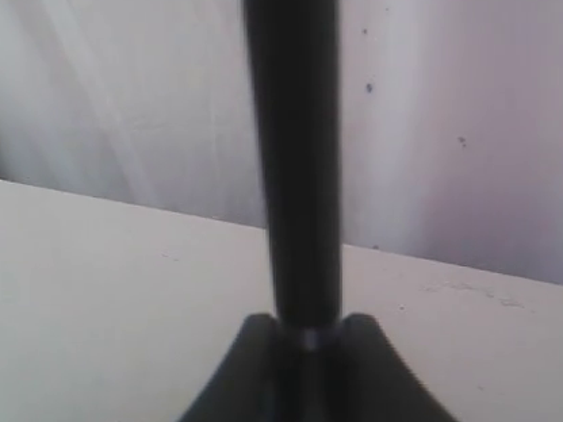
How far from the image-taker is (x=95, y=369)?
0.683 meters

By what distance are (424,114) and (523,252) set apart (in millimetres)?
187

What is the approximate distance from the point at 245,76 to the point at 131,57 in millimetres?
209

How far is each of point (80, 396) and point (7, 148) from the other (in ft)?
2.824

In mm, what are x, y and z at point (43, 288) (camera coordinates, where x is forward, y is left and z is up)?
(834, 291, -95)

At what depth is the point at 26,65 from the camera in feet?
3.725

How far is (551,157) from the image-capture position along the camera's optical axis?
2.091ft

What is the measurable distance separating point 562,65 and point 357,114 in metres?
0.236

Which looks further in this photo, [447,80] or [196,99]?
[196,99]

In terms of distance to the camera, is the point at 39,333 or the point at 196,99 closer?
the point at 39,333

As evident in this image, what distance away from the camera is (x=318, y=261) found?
3.61 inches

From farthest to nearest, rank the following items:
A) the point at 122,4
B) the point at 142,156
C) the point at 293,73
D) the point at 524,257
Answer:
the point at 142,156 → the point at 122,4 → the point at 524,257 → the point at 293,73

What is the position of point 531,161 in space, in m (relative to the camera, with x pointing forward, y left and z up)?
(0.654, -0.247, 0.049)

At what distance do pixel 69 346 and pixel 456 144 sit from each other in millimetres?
464

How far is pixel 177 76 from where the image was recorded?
90.7 centimetres

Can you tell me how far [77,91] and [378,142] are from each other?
0.557 m

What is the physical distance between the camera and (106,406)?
2.083ft

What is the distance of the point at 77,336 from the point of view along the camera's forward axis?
2.420 feet

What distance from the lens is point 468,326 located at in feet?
1.971

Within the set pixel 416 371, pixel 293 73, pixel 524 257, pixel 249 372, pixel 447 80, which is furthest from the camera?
pixel 524 257

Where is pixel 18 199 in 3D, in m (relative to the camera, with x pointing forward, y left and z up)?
(1.074, 0.417, 0.019)

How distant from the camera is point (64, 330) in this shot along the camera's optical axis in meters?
0.751

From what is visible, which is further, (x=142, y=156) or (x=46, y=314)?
(x=142, y=156)
